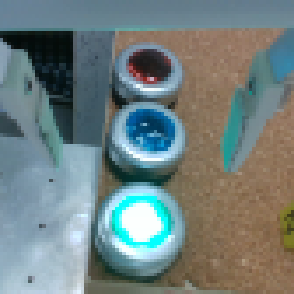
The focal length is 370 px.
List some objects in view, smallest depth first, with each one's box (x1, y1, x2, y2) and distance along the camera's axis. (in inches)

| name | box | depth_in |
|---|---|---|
| glowing green push button | [112, 196, 172, 248] | 10.5 |
| blue push button | [126, 108, 175, 150] | 12.1 |
| silver metal plate | [0, 136, 102, 294] | 30.1 |

